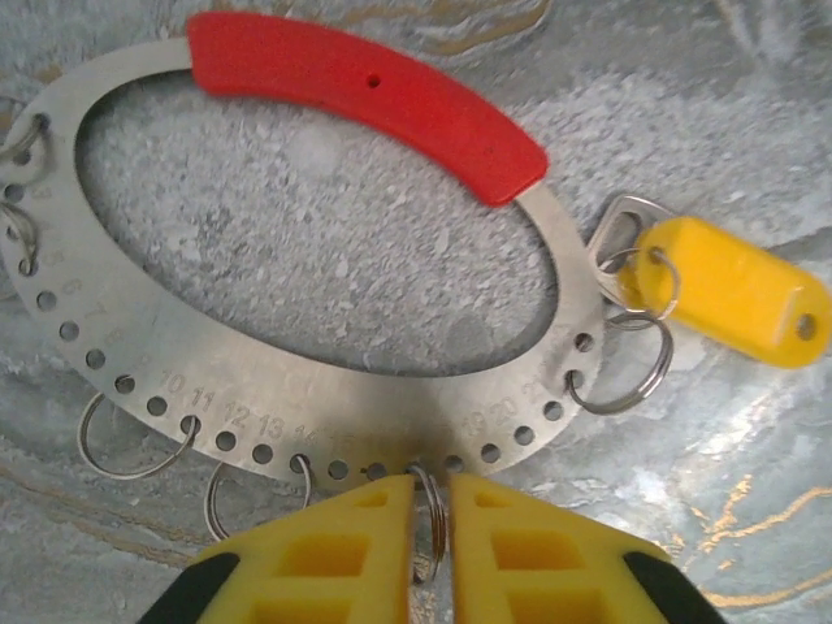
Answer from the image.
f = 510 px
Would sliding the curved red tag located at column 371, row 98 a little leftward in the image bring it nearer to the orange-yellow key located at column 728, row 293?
No.
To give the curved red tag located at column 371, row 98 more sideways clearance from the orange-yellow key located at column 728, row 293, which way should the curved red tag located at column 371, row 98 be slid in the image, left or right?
Left.
